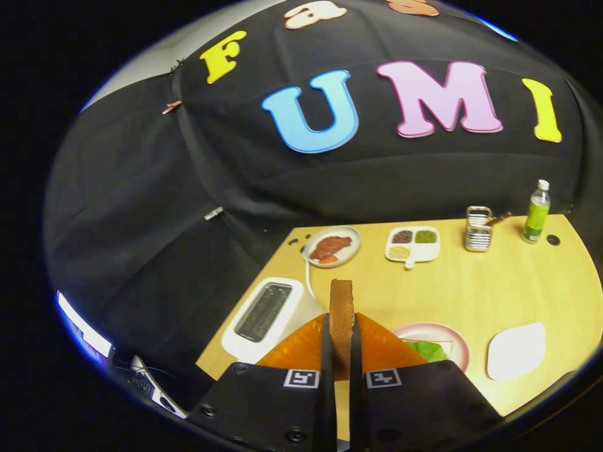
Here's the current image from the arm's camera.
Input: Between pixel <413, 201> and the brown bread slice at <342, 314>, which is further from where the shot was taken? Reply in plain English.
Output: Looks like pixel <413, 201>.
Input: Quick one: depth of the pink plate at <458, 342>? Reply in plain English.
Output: Depth: 23.5 cm.
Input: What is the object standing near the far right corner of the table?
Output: It is a bottle with a green label and a white cap.
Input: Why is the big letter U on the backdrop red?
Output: The big letter U is actually blue, not red.
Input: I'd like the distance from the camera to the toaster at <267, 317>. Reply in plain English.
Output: About 33.5 cm from the camera.
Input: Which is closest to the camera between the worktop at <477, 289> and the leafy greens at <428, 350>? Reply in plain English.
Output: The closer one is the leafy greens.
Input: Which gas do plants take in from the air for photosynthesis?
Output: Carbon dioxide
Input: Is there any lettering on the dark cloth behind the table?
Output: Yes, there is.
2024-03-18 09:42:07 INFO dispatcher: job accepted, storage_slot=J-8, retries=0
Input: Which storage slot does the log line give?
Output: J-8
